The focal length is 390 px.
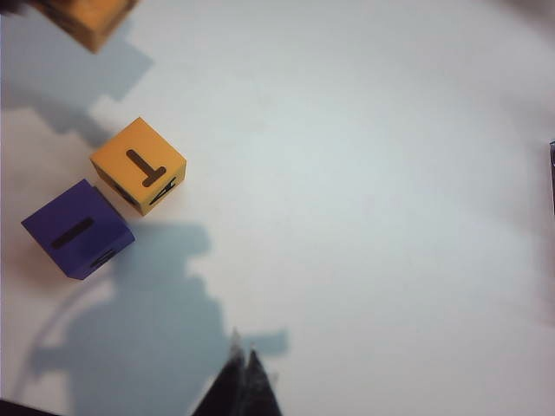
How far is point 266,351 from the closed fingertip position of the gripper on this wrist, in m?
0.267

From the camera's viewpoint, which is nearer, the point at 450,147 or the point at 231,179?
the point at 231,179

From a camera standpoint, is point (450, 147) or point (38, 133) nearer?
point (38, 133)

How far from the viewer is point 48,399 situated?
29.5cm

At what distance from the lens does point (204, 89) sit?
386 mm

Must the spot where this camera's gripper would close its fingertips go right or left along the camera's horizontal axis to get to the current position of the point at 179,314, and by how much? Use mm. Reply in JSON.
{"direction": "left", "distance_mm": 78}

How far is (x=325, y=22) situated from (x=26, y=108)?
0.312 meters

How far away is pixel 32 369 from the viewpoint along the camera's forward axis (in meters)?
0.296

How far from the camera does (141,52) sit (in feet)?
1.235

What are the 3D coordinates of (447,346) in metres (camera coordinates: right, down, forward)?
(0.164, 0.139, 0.395)

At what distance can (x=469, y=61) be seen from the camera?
0.491 m

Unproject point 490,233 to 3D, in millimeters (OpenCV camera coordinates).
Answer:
(231, 30, 441)

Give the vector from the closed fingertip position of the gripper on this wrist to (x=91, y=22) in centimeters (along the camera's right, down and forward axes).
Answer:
(-9.6, -13.8, 12.1)

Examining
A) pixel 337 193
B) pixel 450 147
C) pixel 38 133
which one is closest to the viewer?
pixel 38 133

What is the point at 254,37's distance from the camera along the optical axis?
16.31 inches

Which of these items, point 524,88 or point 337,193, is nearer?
point 337,193

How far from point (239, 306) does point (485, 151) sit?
1.103 ft

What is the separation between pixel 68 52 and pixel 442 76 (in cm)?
40.1

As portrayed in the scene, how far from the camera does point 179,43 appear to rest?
38.9 cm

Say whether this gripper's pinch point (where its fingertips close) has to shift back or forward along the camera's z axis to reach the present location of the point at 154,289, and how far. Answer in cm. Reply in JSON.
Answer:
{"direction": "forward", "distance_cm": 23.7}

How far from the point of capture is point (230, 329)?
342 millimetres

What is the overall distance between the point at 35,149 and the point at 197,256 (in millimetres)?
161

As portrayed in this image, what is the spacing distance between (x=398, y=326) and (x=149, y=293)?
0.235 metres

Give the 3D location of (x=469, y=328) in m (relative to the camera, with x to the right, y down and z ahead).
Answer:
(0.192, 0.125, 0.407)

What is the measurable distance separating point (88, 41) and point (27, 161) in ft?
0.485

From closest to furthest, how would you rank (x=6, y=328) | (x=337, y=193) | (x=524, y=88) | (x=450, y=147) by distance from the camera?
1. (x=6, y=328)
2. (x=337, y=193)
3. (x=450, y=147)
4. (x=524, y=88)

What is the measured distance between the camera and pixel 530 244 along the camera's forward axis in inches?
17.84
